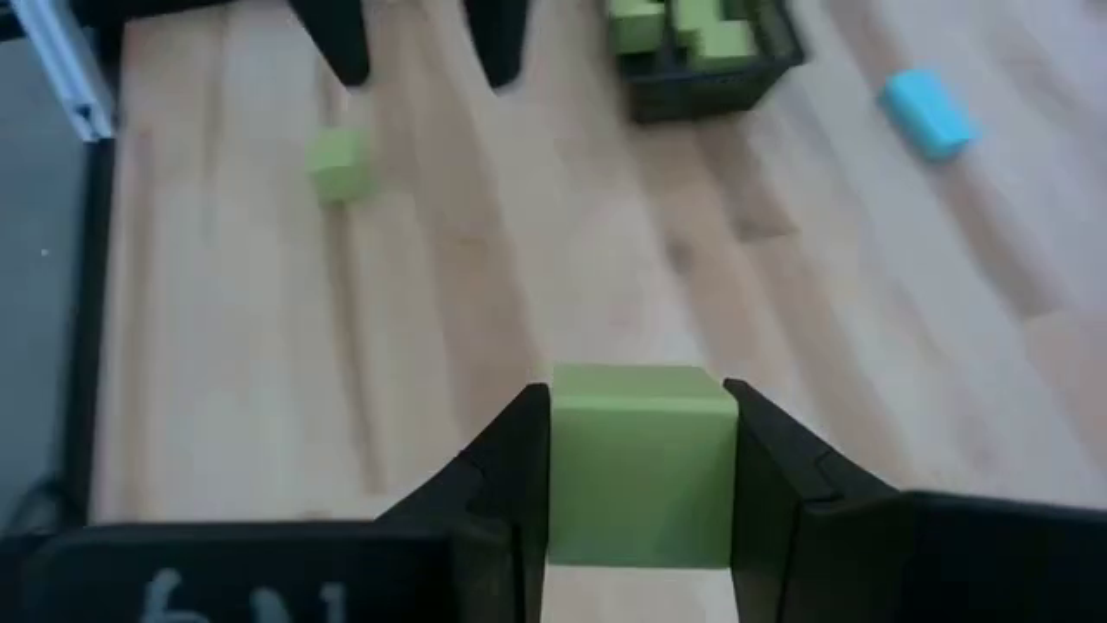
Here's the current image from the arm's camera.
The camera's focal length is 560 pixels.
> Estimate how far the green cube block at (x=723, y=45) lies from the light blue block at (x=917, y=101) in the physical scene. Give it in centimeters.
roughly 13.0 cm
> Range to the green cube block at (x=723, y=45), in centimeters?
It's roughly 34.7 cm from the lens.
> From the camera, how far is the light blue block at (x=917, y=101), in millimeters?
The light blue block at (x=917, y=101) sits about 354 mm away.
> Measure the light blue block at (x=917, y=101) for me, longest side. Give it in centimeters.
I'd say 6.4 cm.
